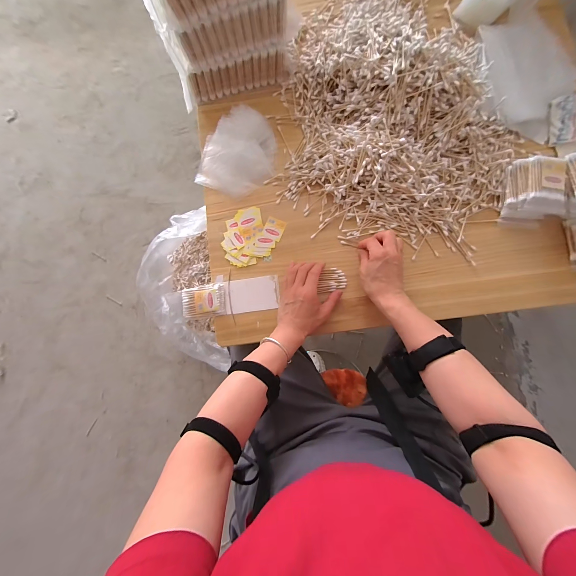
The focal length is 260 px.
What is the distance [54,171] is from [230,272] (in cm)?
131.8

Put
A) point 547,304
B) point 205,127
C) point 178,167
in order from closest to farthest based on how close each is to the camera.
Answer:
point 547,304 < point 205,127 < point 178,167

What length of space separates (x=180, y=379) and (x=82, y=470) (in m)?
0.534

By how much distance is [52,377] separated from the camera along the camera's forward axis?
1104 mm

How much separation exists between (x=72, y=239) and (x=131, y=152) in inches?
18.55

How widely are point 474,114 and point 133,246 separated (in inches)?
47.14

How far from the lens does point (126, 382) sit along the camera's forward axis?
3.437ft

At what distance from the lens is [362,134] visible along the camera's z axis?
44.2 cm

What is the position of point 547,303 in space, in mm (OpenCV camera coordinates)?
(393, 24, 390)

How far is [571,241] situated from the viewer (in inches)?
16.01

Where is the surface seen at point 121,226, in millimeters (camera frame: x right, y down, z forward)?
(-708, -261, 1095)

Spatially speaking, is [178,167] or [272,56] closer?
[272,56]

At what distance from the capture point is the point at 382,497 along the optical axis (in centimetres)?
23.2

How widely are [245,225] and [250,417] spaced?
0.328 meters

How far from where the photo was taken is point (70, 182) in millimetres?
1213

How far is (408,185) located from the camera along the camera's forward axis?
43.7cm

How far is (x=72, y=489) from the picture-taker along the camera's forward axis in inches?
40.39

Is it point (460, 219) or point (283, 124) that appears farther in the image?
point (283, 124)

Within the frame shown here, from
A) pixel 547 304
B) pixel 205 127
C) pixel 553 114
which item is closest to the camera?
pixel 547 304

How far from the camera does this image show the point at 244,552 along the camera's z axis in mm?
199

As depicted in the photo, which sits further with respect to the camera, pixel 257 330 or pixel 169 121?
pixel 169 121

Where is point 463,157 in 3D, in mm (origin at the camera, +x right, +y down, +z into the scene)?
(312, -231, 457)

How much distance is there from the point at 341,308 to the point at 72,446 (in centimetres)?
132.0
